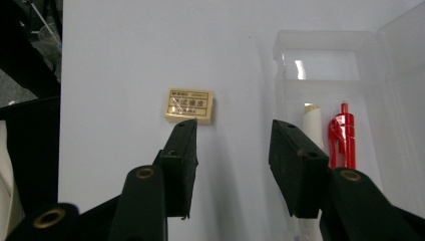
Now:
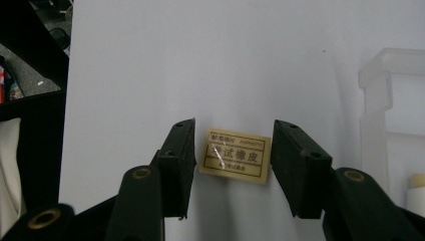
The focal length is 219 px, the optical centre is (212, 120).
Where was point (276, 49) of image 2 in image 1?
[217, 37]
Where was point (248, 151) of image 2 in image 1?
[197, 100]
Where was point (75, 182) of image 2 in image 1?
[71, 138]
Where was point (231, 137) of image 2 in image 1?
[185, 92]
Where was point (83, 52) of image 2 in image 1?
[73, 47]
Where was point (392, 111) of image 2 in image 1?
[295, 73]
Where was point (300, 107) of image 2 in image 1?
[234, 74]
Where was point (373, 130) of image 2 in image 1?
[281, 83]
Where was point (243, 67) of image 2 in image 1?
[194, 51]
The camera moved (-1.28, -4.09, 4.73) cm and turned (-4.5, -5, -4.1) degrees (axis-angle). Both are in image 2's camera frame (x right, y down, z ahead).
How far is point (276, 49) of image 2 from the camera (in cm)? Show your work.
In image 1: (217, 37)
Lens distortion: small
Without the rotation = (217, 37) rotated by (4.5, 5, 4.1) degrees = (244, 17)
Disparity in x = 244 - 276 = -32 px
Pixels from centre = 244 - 212 = 32 px
Depth = (focal length * move right - pixels from centre * move ahead) / disparity = (219 * (-1.28) - 32 * 4.73) / (-32) = (-280.32 - 151.36) / (-32) = -431.68 / (-32) = 13.5 cm
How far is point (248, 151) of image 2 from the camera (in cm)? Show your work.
In image 1: (197, 100)
Lens distortion: small
Without the rotation = (197, 100) rotated by (4.5, 5, 4.1) degrees = (218, 82)
Disparity in y = 82 - 151 = -69 px
Pixels from centre = 82 - 120 = -38 px
Depth = (focal length * move down - pixels from centre * move ahead) / disparity = (219 * (-4.09) - (-38) * 4.73) / (-69) = (-895.71 - (-179.74)) / (-69) = -715.97 / (-69) = 10.4 cm
